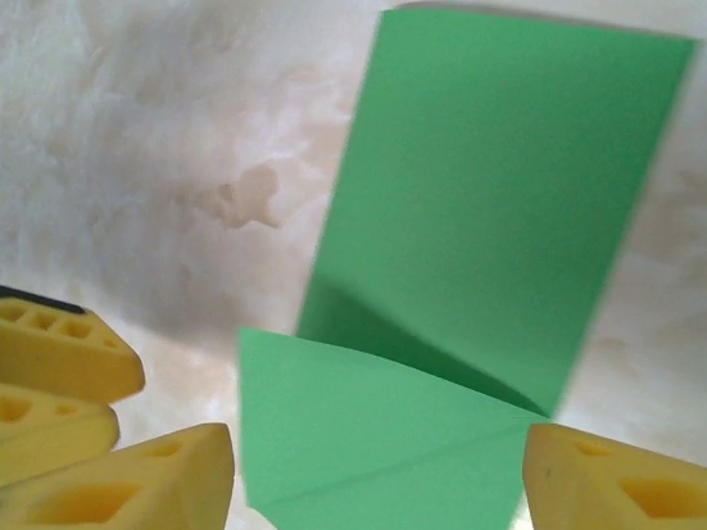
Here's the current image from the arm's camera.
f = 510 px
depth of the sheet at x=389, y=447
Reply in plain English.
Along the camera's viewing axis, the sheet at x=389, y=447 is 0.169 m out.

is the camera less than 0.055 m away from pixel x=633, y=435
no

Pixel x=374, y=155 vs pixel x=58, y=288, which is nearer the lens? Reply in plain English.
For pixel x=374, y=155 versus pixel x=58, y=288, closer to the camera is pixel x=374, y=155.

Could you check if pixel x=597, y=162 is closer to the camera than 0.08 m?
no

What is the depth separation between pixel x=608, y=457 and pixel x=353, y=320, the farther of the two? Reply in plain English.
From the viewpoint, pixel x=353, y=320 is farther than pixel x=608, y=457 by approximately 0.107 m.

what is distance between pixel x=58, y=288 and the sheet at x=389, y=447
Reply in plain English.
From pixel x=58, y=288 to the sheet at x=389, y=447 it is 0.280 m.

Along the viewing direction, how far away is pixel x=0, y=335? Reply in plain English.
The distance from the camera to pixel x=0, y=335 is 0.182 m.

